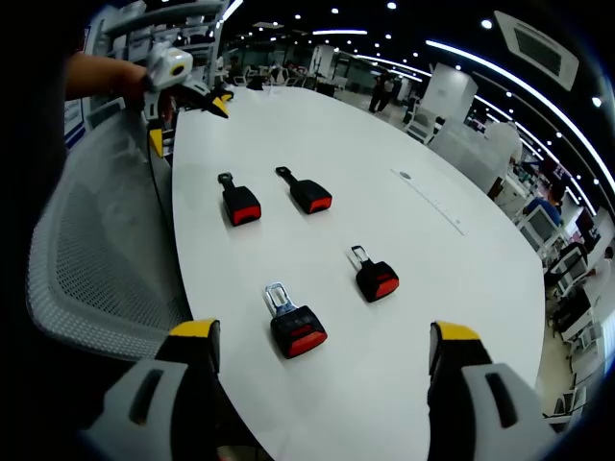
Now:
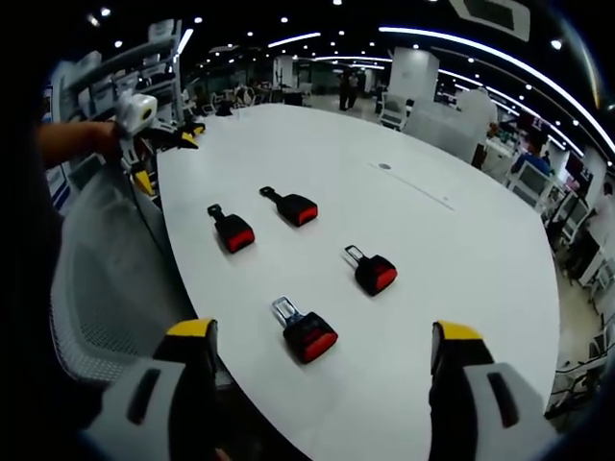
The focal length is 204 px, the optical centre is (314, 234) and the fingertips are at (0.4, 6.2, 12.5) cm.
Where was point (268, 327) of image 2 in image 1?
[256, 313]
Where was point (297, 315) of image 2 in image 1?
[289, 306]
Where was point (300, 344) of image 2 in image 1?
[287, 337]
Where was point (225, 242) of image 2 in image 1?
[229, 213]
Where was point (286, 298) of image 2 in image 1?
[281, 285]
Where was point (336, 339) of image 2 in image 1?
[325, 339]
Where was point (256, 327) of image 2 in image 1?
[243, 311]
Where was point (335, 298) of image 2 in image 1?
[332, 296]
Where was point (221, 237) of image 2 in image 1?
[226, 207]
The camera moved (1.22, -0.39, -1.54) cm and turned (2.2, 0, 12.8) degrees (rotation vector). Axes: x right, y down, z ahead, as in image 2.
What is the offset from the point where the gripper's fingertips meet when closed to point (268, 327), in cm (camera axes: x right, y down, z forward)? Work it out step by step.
Match in image 1: (256, 313)
Lens distortion: small
Corrected for the turn = (256, 313) rotated by (-2.2, 0, -12.8) degrees = (275, 333)
Parallax in x = 275 - 268 = 7 px, too small to triangulate
Estimated depth ≈ 22.9 cm
Right of the camera ≈ -5.6 cm
Down from the camera ≈ 11.4 cm
Offset = (right, down, depth) - fingertips = (-5.6, 11.4, 22.9) - (0.4, 6.2, 12.5) = (-6.0, 5.2, 10.4) cm
Is that point where the fingertips would close? no
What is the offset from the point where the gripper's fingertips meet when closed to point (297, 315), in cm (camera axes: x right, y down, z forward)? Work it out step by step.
Match in image 1: (289, 306)
Lens distortion: small
Corrected for the turn = (289, 306) rotated by (-2.2, 0, -12.8) degrees = (306, 319)
Parallax in x = 306 - 297 = 9 px, too small to triangulate
Estimated depth ≈ 23.7 cm
Right of the camera ≈ -2.1 cm
Down from the camera ≈ 9.9 cm
Offset = (right, down, depth) - fingertips = (-2.1, 9.9, 23.7) - (0.4, 6.2, 12.5) = (-2.5, 3.7, 11.2) cm
Is that point where the fingertips would close? no
